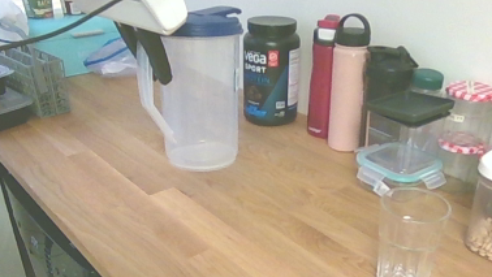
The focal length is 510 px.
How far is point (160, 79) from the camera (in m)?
0.683
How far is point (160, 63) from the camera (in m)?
0.668
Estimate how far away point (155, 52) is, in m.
0.653
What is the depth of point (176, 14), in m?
0.561
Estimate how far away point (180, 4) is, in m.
0.560
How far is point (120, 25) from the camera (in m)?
0.643
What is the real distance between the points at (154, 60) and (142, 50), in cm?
1.9
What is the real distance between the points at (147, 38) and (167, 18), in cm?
8.7
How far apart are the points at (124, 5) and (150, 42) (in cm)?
6.2
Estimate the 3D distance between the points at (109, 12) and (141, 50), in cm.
5.7
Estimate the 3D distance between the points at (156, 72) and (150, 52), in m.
0.031
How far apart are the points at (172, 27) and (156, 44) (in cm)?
9.1
